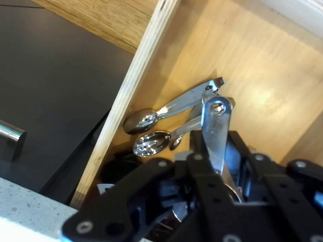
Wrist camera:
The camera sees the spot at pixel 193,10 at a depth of 26.3 centimetres.
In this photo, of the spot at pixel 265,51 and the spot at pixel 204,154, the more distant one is the spot at pixel 265,51.
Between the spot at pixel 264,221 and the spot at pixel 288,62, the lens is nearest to the spot at pixel 264,221.
